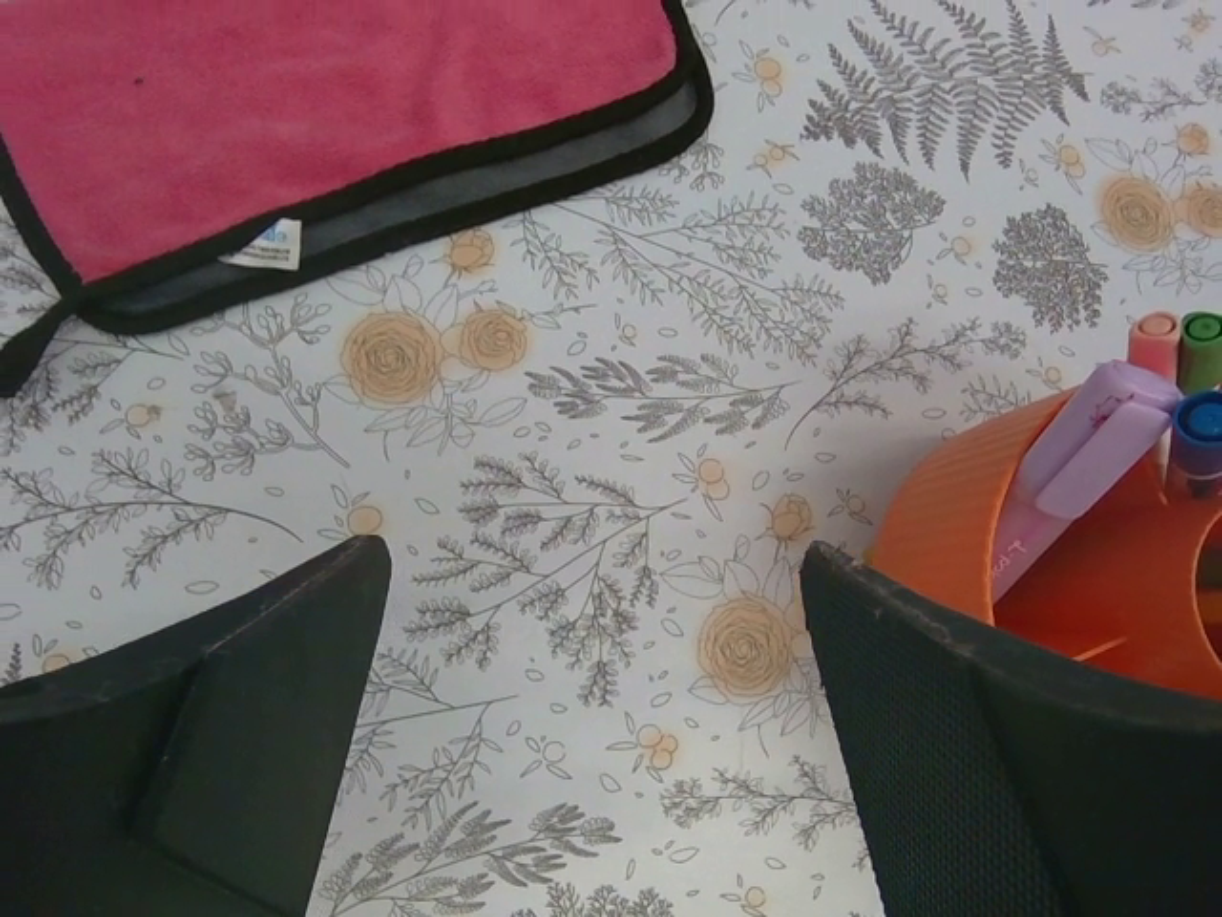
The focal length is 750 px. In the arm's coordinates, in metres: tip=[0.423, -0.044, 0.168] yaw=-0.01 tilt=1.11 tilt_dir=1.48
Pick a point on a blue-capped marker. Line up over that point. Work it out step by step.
Blue-capped marker: at (1194, 469)
Going straight down, the gripper lands at: (534, 594)
Gap right in the image ≈ 0.172 m
Gap up in the image ≈ 0.030 m
Image right, in the arm's axes = (cos(yaw), sin(yaw)) = (cos(-0.01), sin(-0.01)) = (1.000, -0.010)
Image up, in the arm's axes = (-sin(yaw), cos(yaw)) = (0.010, 1.000)
Move = gap right × image right + gap up × image up = 0.172 × (1.000, -0.010) + 0.030 × (0.010, 1.000) = (0.172, 0.028) m
Target = tip + move = (0.423, -0.044) + (0.172, 0.028) = (0.595, -0.016) m
Distance to move = √(0.172² + 0.028²) = 0.174 m
Lined up before the move (within 0.02 m)? 0.174 ≥ 0.02, so no
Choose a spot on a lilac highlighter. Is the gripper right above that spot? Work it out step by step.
Lilac highlighter: at (1117, 415)
Going straight down, the gripper lands at: (534, 594)
Gap right in the image ≈ 0.142 m
Gap up in the image ≈ 0.040 m
Image right, in the arm's axes = (cos(yaw), sin(yaw)) = (cos(-0.01), sin(-0.01)) = (1.000, -0.010)
Image up, in the arm's axes = (-sin(yaw), cos(yaw)) = (0.010, 1.000)
Move = gap right × image right + gap up × image up = 0.142 × (1.000, -0.010) + 0.040 × (0.010, 1.000) = (0.142, 0.039) m
Target = tip + move = (0.423, -0.044) + (0.142, 0.039) = (0.565, -0.005) m
Distance to move = √(0.142² + 0.039²) = 0.147 m
Lined up (within 0.02 m)? 0.147 ≥ 0.02, so no
